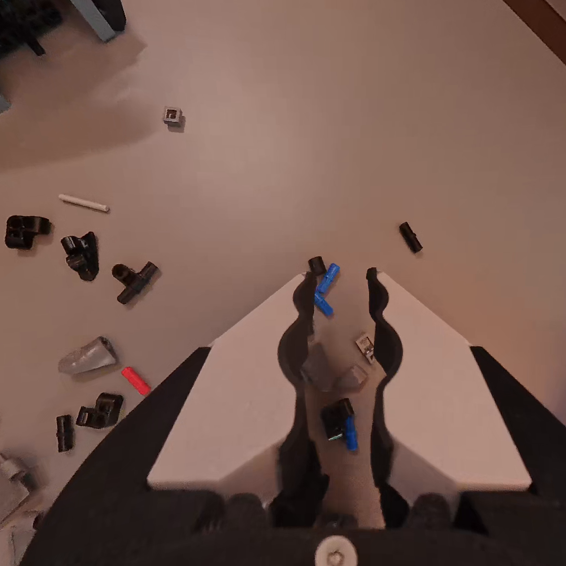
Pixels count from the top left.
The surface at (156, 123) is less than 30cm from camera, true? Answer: yes
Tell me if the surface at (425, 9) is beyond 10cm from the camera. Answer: yes
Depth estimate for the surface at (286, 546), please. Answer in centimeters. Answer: ~4.8cm
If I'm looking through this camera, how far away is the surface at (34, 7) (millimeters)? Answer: ~215mm
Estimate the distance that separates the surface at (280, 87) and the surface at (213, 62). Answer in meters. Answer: ~0.039m
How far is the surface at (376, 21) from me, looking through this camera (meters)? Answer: ~0.210m
